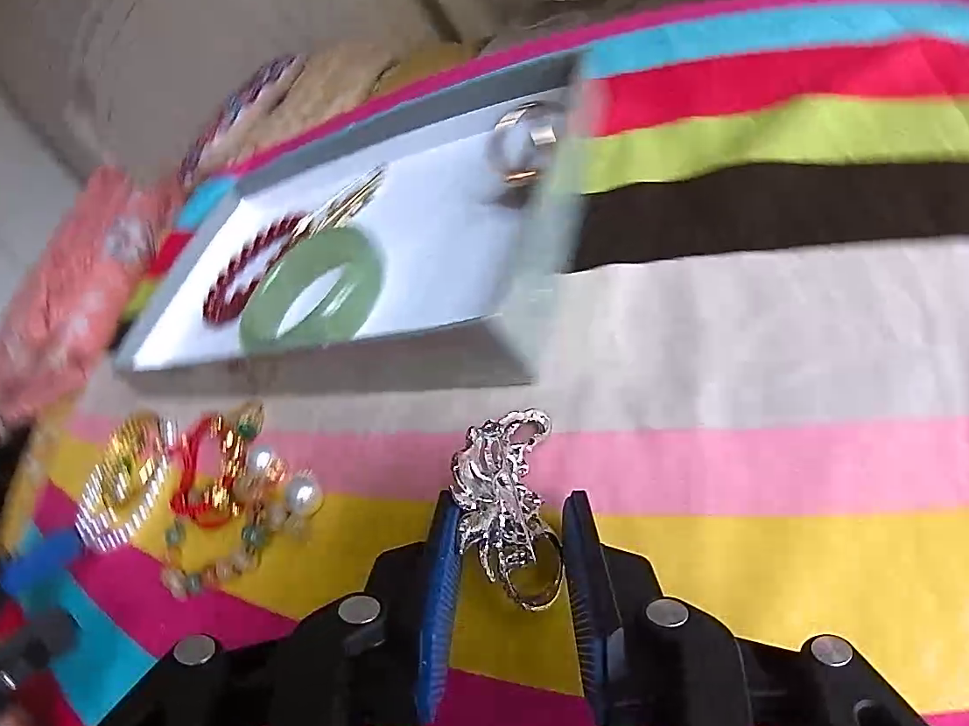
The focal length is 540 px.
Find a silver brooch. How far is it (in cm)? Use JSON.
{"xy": [501, 524], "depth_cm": 12.5}
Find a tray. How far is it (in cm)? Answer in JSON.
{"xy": [472, 251], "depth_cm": 21.2}
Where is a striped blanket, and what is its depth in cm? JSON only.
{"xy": [934, 436], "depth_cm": 9.9}
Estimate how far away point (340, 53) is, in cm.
94.4
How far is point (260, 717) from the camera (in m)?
0.06
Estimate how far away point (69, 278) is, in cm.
86.3
